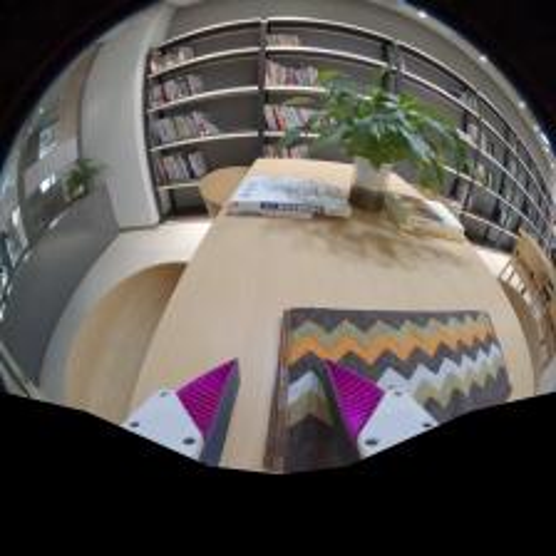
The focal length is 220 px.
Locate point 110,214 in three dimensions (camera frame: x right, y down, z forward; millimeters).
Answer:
(-1798, -670, 1717)

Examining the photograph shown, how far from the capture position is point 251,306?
0.887 ft

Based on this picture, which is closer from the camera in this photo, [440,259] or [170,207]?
[440,259]

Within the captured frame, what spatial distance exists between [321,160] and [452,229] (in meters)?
1.596

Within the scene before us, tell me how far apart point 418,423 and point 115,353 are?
1.391 feet

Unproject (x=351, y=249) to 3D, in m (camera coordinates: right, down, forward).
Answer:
(0.127, -0.049, 0.363)

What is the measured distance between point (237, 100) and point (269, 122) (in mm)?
420

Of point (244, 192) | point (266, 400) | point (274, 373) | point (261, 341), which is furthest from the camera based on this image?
point (244, 192)

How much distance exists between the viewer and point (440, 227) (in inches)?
16.00

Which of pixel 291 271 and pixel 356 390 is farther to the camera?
pixel 291 271

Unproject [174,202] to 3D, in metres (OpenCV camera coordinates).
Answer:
(-1.179, -0.855, 2.171)

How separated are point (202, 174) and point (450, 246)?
2.029 m

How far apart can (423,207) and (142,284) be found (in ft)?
2.229

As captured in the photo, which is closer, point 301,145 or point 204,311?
point 204,311

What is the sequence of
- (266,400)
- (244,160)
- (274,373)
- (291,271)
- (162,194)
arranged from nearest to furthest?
(266,400) < (274,373) < (291,271) < (244,160) < (162,194)

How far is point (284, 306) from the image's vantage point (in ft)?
0.888

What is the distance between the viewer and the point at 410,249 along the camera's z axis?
0.374 meters

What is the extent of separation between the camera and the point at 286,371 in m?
0.191

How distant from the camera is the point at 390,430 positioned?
6.3cm

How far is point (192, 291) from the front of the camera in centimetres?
28.8

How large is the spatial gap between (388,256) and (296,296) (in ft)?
0.640

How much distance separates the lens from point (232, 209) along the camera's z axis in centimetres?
44.5

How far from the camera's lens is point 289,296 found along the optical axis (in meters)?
0.283
